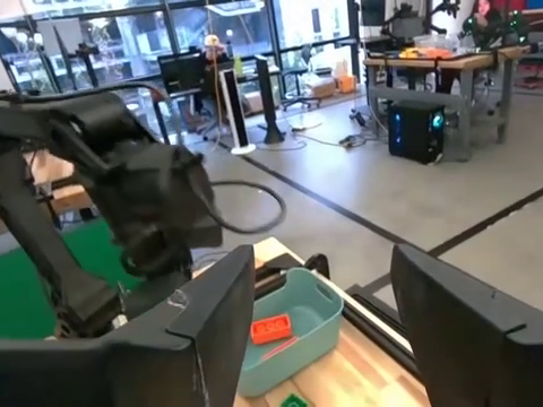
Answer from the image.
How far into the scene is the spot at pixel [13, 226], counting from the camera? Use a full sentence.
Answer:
The spot at pixel [13, 226] appears at a camera distance of 1.7 ft.
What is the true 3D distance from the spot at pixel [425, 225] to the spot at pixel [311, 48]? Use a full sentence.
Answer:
The Euclidean distance from the spot at pixel [425, 225] to the spot at pixel [311, 48] measures 12.4 ft.
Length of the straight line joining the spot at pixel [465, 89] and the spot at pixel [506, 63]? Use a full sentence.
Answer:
The spot at pixel [465, 89] and the spot at pixel [506, 63] sit about 1.8 ft from each other.
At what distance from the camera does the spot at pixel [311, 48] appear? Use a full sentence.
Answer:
Relative to the camera, the spot at pixel [311, 48] sits at a depth of 17.2 ft.
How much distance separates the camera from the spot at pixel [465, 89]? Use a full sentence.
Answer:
The spot at pixel [465, 89] appears at a camera distance of 9.4 ft.
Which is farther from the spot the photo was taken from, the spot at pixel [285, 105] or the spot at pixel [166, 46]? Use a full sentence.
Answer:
Of the spot at pixel [285, 105] and the spot at pixel [166, 46], the one with the larger depth is the spot at pixel [285, 105].
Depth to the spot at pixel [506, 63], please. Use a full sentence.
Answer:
From the lens, the spot at pixel [506, 63] is about 9.8 ft away.
